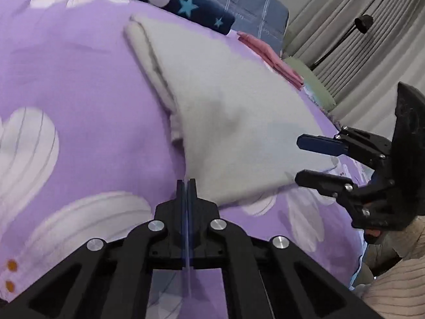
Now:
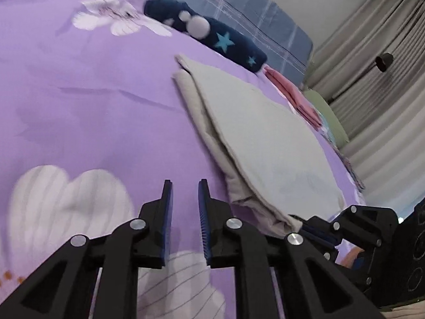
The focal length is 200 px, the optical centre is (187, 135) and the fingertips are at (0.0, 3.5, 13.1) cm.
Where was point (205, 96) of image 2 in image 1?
[153, 41]
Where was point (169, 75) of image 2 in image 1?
[120, 30]
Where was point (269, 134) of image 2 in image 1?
[235, 80]
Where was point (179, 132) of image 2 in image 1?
[124, 73]
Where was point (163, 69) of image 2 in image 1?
[115, 26]
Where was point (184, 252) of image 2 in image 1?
[113, 194]
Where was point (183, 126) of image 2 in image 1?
[130, 68]
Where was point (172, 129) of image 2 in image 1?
[114, 70]
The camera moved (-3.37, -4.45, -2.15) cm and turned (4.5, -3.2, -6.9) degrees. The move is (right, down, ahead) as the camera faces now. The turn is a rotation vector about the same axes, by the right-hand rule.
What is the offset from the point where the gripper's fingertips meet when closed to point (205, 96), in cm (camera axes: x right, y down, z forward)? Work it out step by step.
Same point in image 1: (153, 41)
Lens distortion: too large to triangulate
Depth by eye ≈ 23.3 cm
Right of the camera = (x − centre x) × depth / focal length = (205 − 187) × 23.3 / 200 = 2.1 cm
Down from the camera = (y − centre y) × depth / focal length = (96 − 135) × 23.3 / 200 = -4.5 cm
From the fingertips = (right, down, depth) − fingertips = (2.1, -4.5, 23.3) − (0.0, 3.5, 13.1) = (2.1, -8.0, 10.2) cm
Is that point where the fingertips would close? no
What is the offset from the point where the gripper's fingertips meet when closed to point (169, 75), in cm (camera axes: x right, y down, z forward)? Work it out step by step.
Same point in image 1: (120, 30)
Lens distortion: too large to triangulate
Depth by eye ≈ 25.0 cm
Right of the camera ≈ -2.3 cm
Down from the camera ≈ -7.7 cm
From the fingertips = (right, down, depth) − fingertips = (-2.3, -7.7, 25.0) − (0.0, 3.5, 13.1) = (-2.3, -11.2, 11.9) cm
Is that point where the fingertips would close? no
